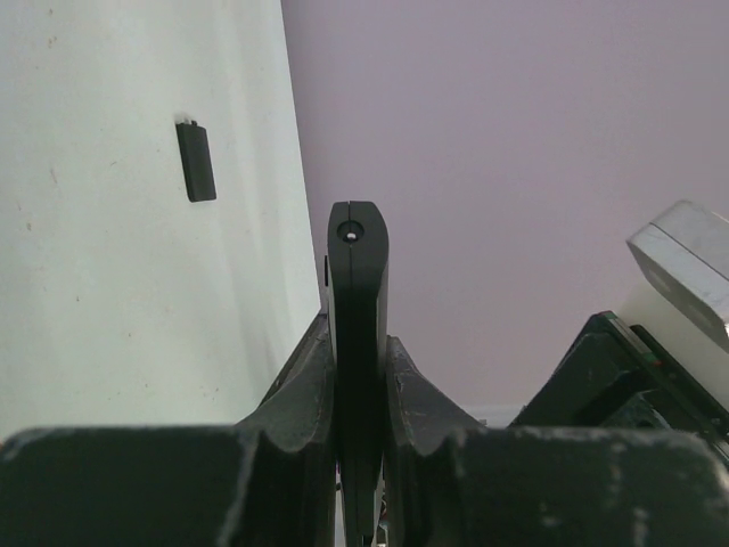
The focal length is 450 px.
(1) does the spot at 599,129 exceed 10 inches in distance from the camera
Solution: yes
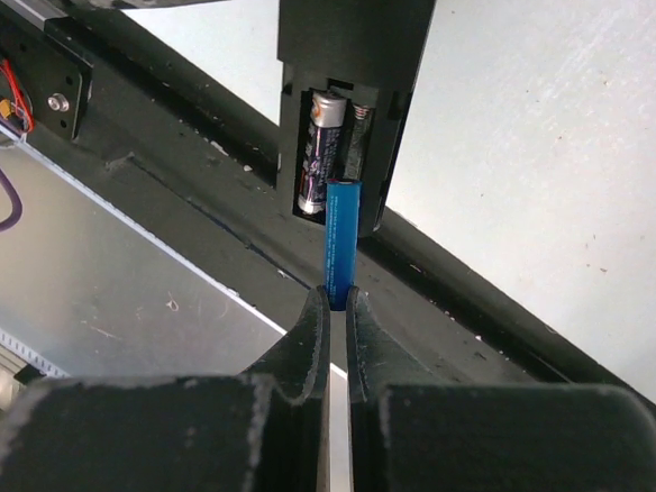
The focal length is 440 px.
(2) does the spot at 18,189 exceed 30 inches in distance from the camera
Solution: no
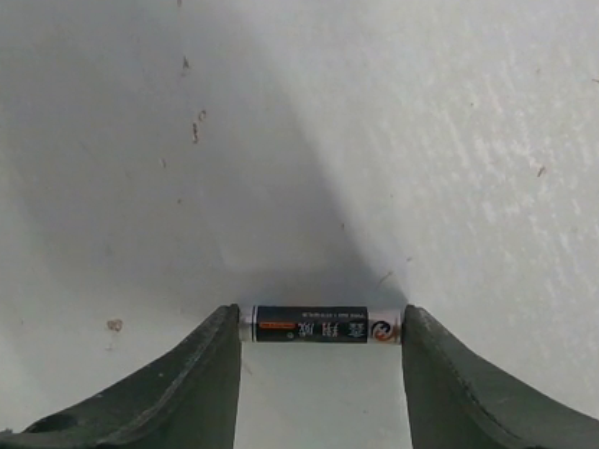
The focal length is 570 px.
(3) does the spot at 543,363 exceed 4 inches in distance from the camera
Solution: yes
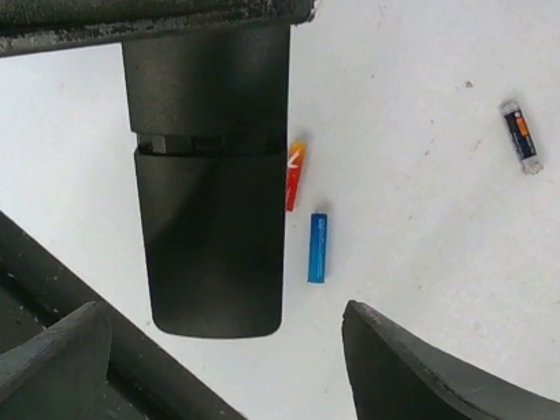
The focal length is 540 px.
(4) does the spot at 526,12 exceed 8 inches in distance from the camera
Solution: yes
